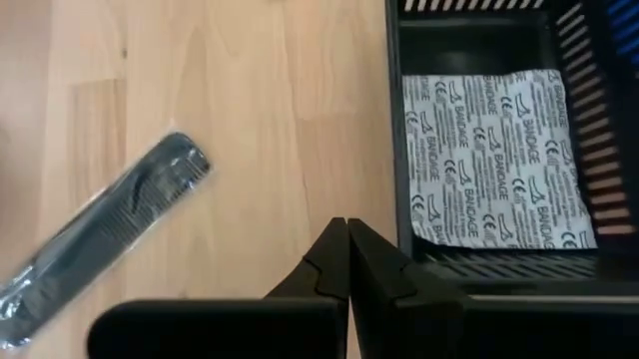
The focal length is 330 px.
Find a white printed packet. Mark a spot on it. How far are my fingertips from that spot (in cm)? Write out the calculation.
Where the fingertips would meet: pixel (349, 232), depth ~ 10.9 cm
White printed packet: pixel (495, 198), depth ~ 15.2 cm
Forward = object depth - fingertip depth = 15.2 - 10.9 = 4.3 cm
Right of the fingertips ~ 7.3 cm
Down from the fingertips ~ -0.8 cm
Distance = sqrt(forward**2 + right**2 + down**2) = sqrt(4.3**2 + 7.3**2 + (-0.8)**2) = 8.5 cm
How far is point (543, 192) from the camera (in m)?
0.152
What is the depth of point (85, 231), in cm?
16.3
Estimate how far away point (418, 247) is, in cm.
15.0
